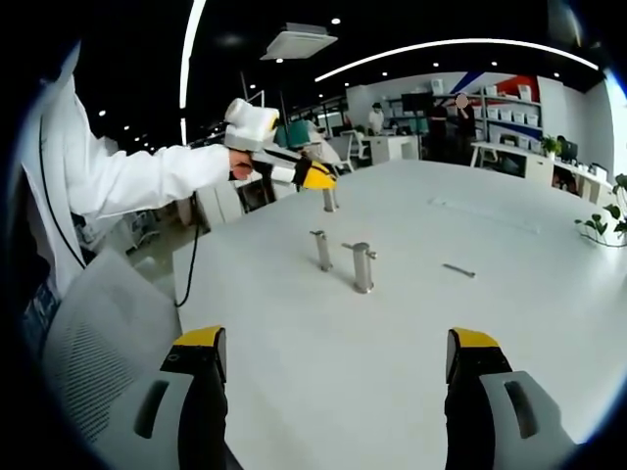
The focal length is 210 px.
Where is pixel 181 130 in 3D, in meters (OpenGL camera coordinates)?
(-3.600, 2.743, -3.782)

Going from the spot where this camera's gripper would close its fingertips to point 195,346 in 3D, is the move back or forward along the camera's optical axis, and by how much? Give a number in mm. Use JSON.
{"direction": "back", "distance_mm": 48}

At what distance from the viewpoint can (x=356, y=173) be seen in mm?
860

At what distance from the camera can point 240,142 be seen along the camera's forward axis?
25.4cm

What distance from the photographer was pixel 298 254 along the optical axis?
0.37 metres

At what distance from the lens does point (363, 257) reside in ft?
0.77

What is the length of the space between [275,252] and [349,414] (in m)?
0.31

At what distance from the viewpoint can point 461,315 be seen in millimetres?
189

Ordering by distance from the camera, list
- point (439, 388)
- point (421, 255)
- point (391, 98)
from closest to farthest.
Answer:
point (439, 388)
point (421, 255)
point (391, 98)

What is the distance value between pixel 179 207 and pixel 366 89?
5.74 meters

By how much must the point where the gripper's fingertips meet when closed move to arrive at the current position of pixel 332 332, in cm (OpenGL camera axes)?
(0.4, -3.9, -8.7)

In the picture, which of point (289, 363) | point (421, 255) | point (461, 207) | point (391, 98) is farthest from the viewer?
point (391, 98)

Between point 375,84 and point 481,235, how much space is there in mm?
6430

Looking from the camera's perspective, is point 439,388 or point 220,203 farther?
point 220,203

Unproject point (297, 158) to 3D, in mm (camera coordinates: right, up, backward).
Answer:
(-45, 132, -317)

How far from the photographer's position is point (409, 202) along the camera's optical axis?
495mm

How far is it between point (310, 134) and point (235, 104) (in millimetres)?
1815

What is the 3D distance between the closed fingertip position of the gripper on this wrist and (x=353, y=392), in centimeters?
7.8

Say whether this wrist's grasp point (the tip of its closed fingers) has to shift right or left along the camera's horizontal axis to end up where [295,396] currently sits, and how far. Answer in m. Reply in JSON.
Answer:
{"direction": "left", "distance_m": 0.031}

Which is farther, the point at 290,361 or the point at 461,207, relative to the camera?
the point at 461,207

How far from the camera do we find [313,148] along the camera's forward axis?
83.21 inches

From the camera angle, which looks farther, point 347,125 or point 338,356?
point 347,125

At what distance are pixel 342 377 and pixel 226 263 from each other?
1.024 feet

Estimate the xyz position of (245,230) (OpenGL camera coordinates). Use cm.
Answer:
(-20.7, 2.4, -51.3)

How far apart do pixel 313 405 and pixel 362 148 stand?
149.46 inches

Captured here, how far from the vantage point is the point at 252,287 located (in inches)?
11.99

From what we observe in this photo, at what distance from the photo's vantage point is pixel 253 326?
23.4 centimetres
